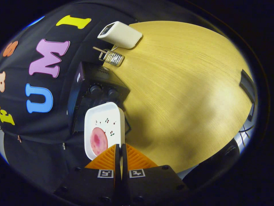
Input: How far does the camera sit from the black toaster oven at (97, 92), in inches? Return JSON.
Output: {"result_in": 10.3}
Input: What's the camera's distance to the spot at (71, 144), in inches? Return JSON.
Output: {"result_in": 30.6}
Input: How far from the camera would you say the spot at (151, 52) is, in inches? Return JSON.
Output: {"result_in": 12.9}
